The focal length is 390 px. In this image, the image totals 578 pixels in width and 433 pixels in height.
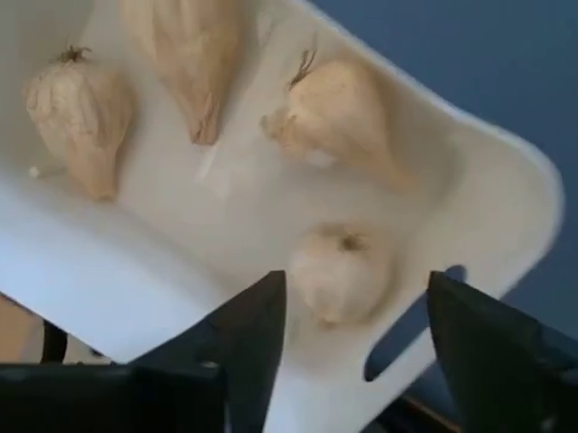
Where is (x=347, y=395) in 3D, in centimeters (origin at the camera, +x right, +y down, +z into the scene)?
(2.3, 7.0, 15.1)

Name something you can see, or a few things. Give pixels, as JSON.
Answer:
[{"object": "basket", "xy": [102, 277]}]

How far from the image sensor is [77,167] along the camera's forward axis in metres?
0.18

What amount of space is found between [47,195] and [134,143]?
0.04 metres

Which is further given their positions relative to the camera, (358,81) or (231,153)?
(231,153)

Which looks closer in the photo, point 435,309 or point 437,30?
point 435,309

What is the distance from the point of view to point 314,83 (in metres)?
0.15

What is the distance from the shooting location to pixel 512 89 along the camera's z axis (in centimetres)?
16.5

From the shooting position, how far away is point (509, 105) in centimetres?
16.8

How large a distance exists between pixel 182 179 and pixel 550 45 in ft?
0.56

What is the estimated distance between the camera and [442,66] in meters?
0.17

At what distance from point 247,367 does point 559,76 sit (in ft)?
0.58

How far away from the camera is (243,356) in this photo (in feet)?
0.22

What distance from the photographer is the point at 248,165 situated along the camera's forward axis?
0.18 metres

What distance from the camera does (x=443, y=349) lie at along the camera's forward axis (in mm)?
82

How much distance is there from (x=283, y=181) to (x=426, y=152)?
6.7 cm

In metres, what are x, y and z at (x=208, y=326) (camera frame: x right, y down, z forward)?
(-0.015, 0.020, 0.072)
